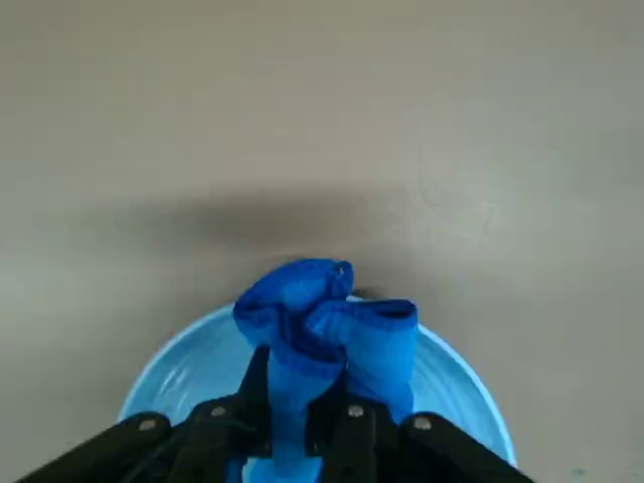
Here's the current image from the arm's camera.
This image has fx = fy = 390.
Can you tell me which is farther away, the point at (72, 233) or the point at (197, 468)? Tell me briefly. Probably the point at (72, 233).
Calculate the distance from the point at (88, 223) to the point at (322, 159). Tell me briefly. Around 13.0 cm, point to point.
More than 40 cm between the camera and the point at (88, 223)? No
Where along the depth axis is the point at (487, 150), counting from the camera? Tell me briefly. The camera is 19.5 cm from the point at (487, 150).
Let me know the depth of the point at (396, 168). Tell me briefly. 19.7 cm or so.
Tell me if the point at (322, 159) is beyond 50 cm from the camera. No
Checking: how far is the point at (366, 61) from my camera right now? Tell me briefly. The depth is 19.5 cm.
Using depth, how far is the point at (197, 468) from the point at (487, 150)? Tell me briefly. My estimate is 18.4 cm.
